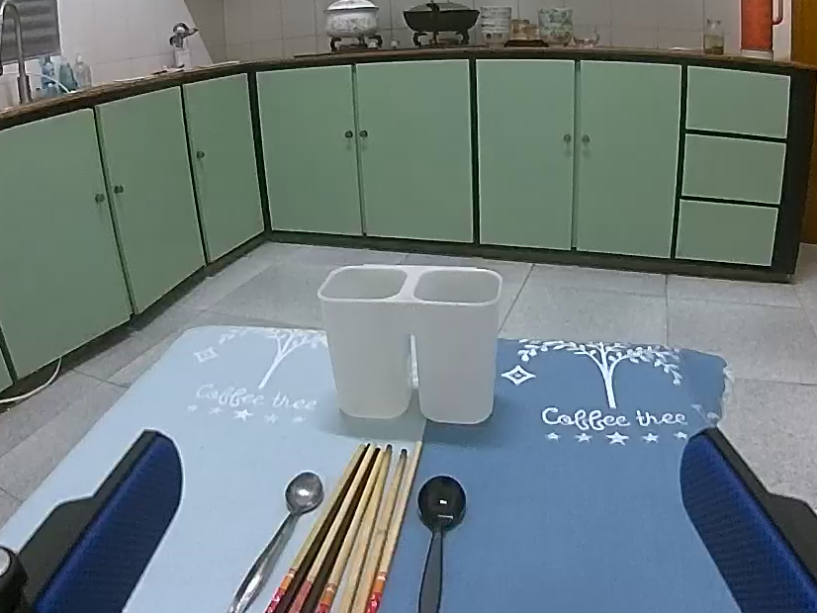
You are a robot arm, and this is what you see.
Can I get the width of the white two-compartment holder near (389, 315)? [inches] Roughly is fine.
6 in
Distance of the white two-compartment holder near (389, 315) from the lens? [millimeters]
488 mm
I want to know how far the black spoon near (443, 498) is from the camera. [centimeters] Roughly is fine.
42 cm
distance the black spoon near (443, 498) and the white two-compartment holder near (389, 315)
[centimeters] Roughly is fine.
15 cm
